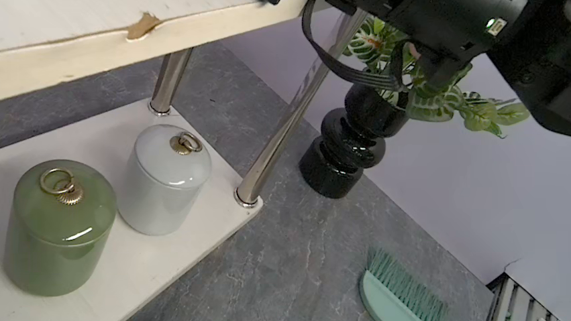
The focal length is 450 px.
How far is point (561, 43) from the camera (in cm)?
19.0
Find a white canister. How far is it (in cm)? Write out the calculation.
Location: (170, 165)
Opposite edges: (137, 230), (186, 131)
Size in pixels = sqrt((186 - 137)^2 + (230 - 131)^2) = 110 px
True size ≈ 9.9 cm
Distance = focal length * true size / size in pixels = 450 * 9.9 / 110 = 40.5 cm
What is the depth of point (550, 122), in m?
0.211
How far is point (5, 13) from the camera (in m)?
0.122
